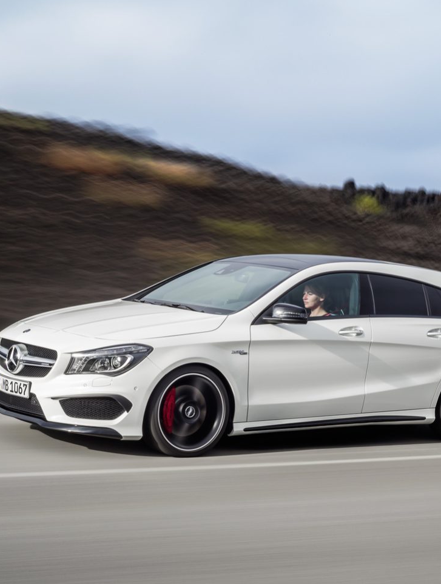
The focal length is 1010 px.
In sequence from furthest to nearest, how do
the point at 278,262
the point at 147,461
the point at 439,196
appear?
the point at 439,196 > the point at 278,262 > the point at 147,461

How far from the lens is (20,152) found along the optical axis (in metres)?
22.1

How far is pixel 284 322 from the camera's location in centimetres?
731

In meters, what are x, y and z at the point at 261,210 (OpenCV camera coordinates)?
(1.02, -2.01, 24.88)

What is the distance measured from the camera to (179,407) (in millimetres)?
6914

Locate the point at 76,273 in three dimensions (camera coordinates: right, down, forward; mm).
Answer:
(-2383, -300, 16656)

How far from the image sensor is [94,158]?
76.6ft

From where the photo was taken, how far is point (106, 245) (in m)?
18.5

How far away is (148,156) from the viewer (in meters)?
26.4

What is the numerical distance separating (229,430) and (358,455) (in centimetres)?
106

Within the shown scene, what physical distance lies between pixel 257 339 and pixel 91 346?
1203 mm

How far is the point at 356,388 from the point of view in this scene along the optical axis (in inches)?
302

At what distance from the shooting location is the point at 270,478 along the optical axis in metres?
6.60

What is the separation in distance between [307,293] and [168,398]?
4.86 feet

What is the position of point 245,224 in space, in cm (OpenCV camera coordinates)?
(57, -156, 2312)

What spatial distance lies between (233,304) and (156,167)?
58.2 feet

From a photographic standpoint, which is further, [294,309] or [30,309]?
[30,309]

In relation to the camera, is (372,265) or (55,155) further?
(55,155)

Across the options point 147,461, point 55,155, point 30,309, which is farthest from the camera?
point 55,155

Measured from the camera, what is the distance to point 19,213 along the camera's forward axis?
1887 centimetres

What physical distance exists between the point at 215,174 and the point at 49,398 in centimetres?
2077

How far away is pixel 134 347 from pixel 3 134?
1694 centimetres
